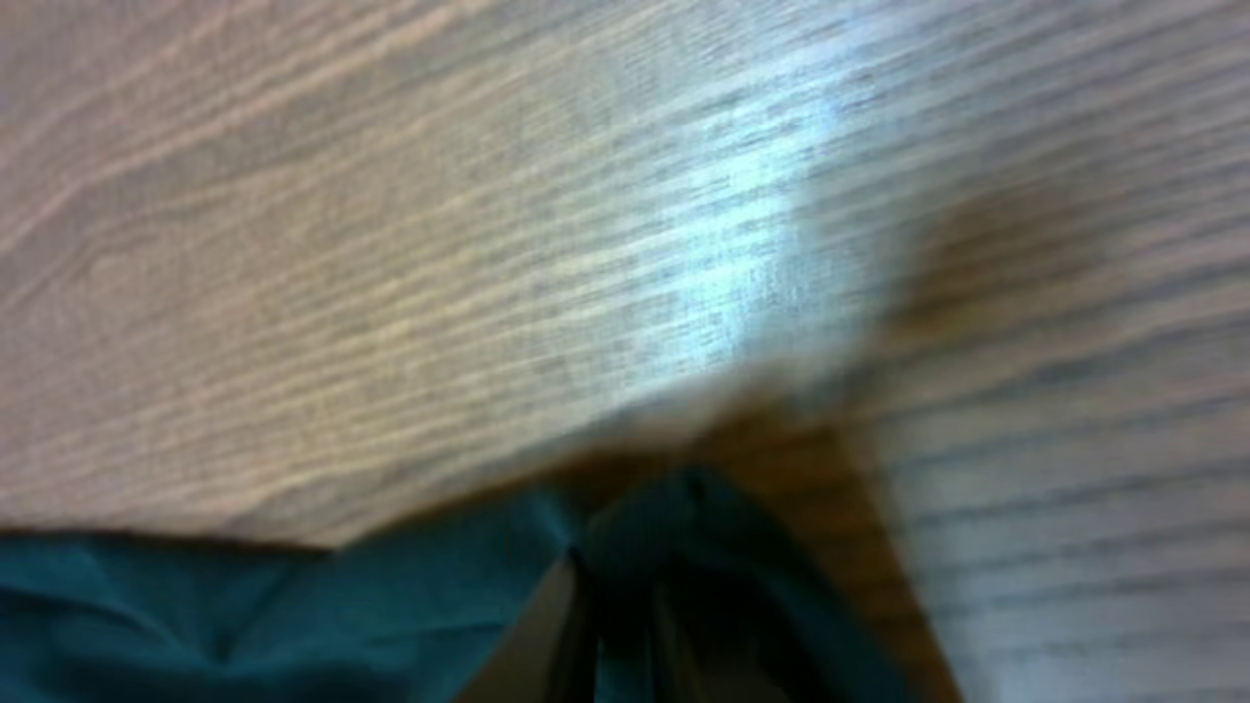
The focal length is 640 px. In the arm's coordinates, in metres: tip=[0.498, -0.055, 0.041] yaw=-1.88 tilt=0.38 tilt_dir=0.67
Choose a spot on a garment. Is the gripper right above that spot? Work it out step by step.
Garment: at (141, 618)
Spot straight below the gripper: (685, 469)
Error right in the picture ≈ -0.185 m
Error up in the picture ≈ -0.079 m
Picture right, in the arm's axes = (cos(yaw), sin(yaw)) = (cos(-1.88), sin(-1.88)) = (-0.304, -0.953)
Picture up, in the arm's axes = (-sin(yaw), cos(yaw)) = (0.953, -0.304)
Move = error right × picture right + error up × picture up = -0.185 × (-0.304, -0.953) + (-0.079) × (0.953, -0.304) = (-0.019, 0.200) m
Target = tip + move = (0.498, -0.055) + (-0.019, 0.200) = (0.479, 0.145) m
Length of the move = √((-0.019)² + 0.200²) = 0.201 m
Lined up (within 0.02 m)? 0.201 ≥ 0.02, so no
